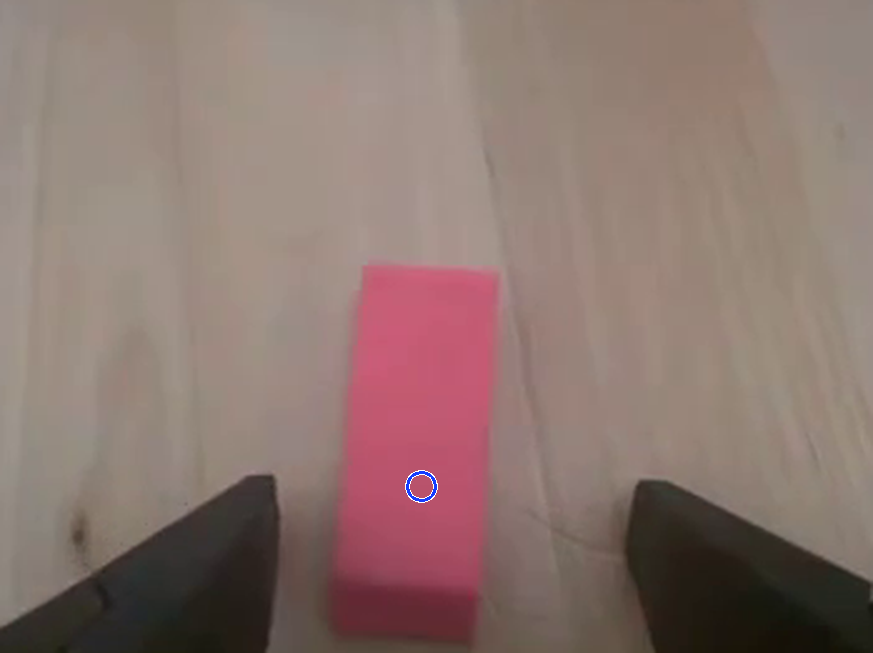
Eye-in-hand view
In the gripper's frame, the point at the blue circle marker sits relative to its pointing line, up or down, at 1.0 centimetres up.
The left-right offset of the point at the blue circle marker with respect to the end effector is 0.6 centimetres to the left.
